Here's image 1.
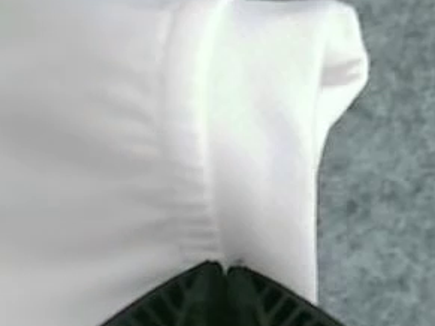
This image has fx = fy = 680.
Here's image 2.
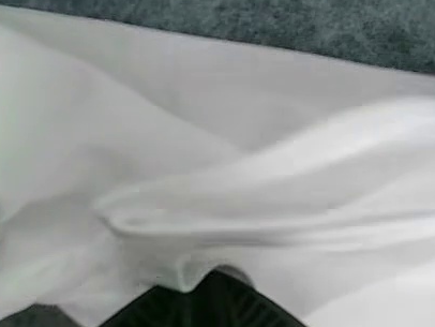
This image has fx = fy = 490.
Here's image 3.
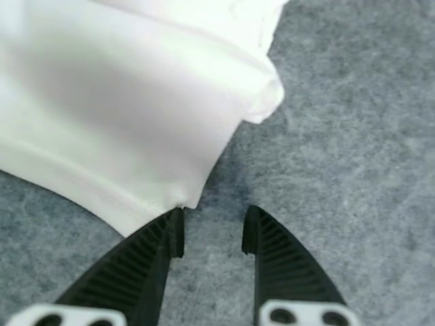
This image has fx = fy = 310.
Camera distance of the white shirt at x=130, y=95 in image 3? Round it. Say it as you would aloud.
eleven centimetres
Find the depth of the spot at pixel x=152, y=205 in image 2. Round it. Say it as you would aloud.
fourteen centimetres
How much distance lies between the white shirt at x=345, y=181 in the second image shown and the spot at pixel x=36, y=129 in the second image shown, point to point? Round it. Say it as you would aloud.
nine centimetres
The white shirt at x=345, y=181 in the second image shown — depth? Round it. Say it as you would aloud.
thirteen centimetres
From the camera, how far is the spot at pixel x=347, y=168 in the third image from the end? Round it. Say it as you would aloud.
thirteen centimetres
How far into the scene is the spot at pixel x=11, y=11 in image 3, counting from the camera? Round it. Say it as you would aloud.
twelve centimetres
